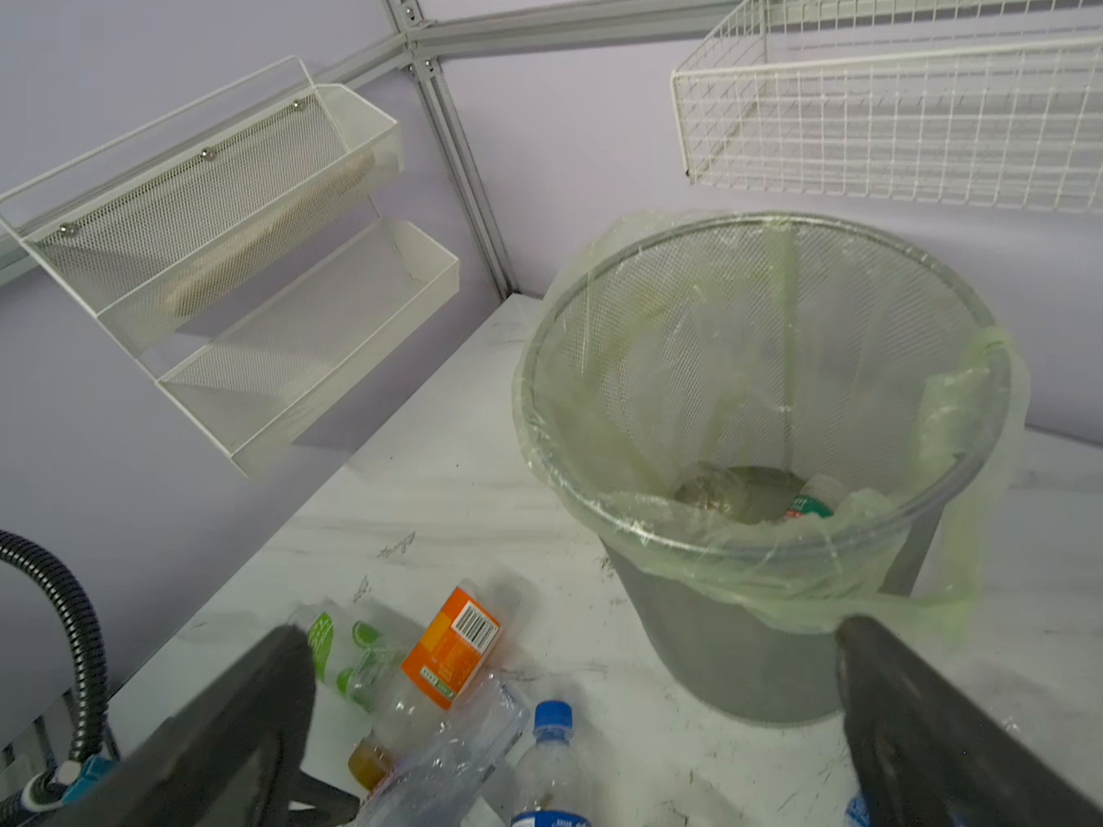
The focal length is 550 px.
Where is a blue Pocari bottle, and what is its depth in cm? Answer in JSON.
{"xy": [551, 779], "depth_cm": 41.5}
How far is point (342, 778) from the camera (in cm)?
47.7
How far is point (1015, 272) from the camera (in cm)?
48.4
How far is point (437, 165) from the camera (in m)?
0.84
